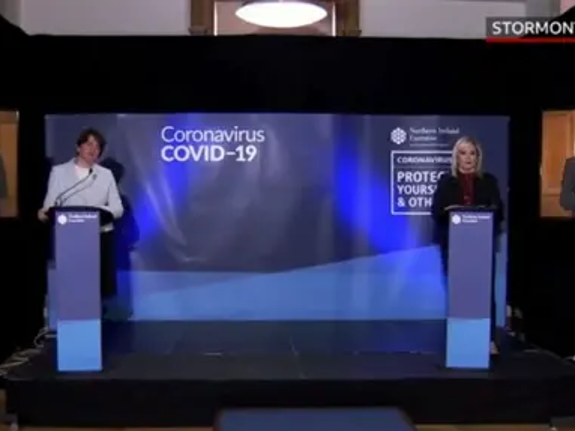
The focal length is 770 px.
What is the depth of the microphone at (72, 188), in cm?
556.6
